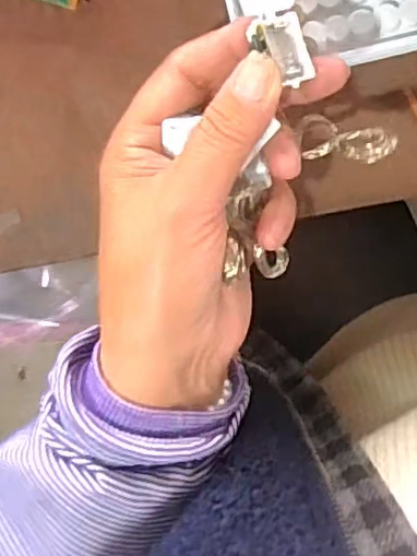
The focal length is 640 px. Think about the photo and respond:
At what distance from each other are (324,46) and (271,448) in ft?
0.587

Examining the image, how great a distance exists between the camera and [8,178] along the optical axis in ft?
1.124

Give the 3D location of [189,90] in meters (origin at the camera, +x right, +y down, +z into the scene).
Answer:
(-0.007, -0.076, 0.251)

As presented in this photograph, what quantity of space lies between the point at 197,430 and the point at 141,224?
86 mm

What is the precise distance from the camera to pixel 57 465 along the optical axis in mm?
275

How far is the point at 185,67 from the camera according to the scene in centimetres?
24.7

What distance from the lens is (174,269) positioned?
0.786ft

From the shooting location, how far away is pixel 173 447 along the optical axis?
264mm

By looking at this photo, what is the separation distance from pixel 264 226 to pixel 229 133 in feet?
0.156

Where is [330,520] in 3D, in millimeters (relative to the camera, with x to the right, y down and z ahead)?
(48, 90, 259)

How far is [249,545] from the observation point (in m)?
0.245

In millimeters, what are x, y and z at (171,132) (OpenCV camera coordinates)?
(-14, -59, 252)

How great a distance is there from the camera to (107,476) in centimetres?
26.8

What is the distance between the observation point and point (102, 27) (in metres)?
0.320

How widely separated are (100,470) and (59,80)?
185 mm

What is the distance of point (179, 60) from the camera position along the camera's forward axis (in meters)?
0.246
